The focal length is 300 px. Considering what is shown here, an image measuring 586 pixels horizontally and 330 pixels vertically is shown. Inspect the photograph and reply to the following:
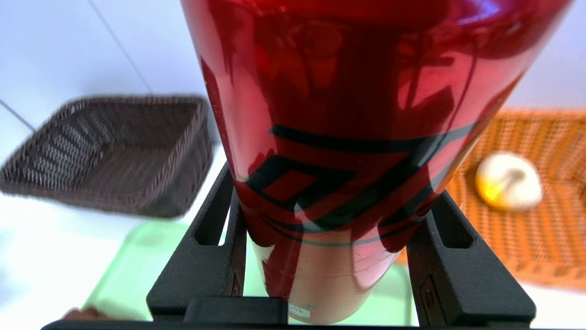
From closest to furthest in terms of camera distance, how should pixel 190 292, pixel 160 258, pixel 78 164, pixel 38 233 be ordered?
pixel 190 292 → pixel 160 258 → pixel 38 233 → pixel 78 164

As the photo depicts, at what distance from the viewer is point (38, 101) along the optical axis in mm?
588

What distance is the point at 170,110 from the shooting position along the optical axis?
1.530ft

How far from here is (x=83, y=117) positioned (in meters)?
0.525

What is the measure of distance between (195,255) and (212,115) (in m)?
0.419

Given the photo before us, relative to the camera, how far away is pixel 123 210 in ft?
1.171

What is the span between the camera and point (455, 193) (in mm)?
365

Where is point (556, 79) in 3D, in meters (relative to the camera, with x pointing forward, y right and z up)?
(0.296, 0.262, 0.088)

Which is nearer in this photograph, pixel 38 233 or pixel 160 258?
pixel 160 258

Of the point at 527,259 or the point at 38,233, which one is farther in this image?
the point at 38,233

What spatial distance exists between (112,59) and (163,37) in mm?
116

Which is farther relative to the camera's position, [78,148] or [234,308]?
[78,148]

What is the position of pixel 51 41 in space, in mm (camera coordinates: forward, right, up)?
(469, -389, 199)

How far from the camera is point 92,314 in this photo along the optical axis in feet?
1.078

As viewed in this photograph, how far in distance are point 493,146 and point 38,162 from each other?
2.168ft

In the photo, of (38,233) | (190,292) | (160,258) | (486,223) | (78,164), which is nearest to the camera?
(190,292)

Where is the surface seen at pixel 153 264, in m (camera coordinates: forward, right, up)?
(0.399, -0.192, -0.131)

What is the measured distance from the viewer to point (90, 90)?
0.538 meters

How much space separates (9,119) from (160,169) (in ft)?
1.274

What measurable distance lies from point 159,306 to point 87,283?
438mm

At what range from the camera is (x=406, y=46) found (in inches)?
1.70

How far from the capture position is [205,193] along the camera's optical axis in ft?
1.531
